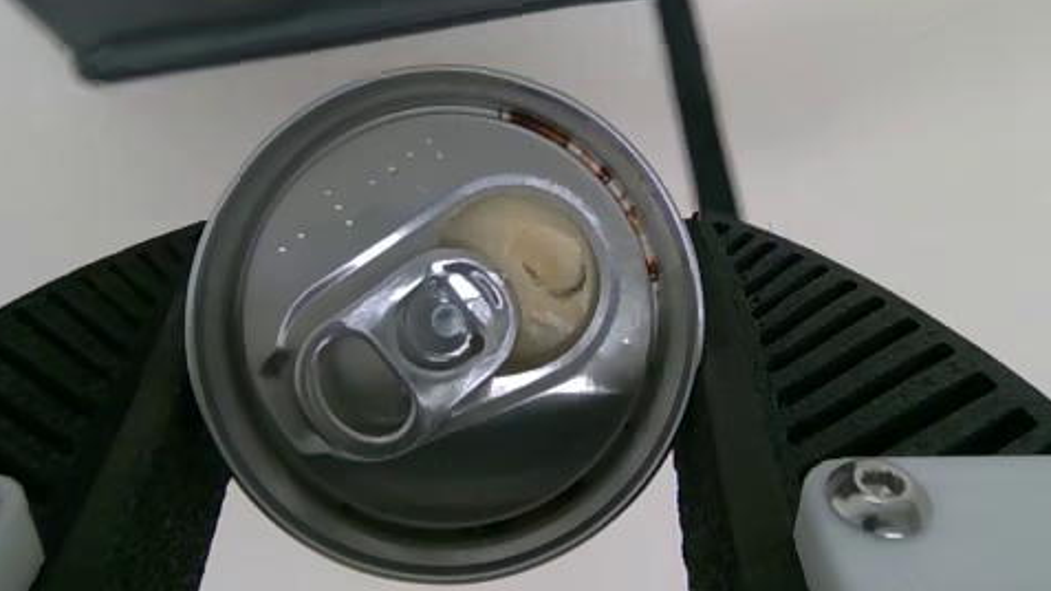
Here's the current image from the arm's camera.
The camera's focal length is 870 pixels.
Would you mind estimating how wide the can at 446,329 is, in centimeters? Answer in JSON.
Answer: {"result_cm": 5.4}
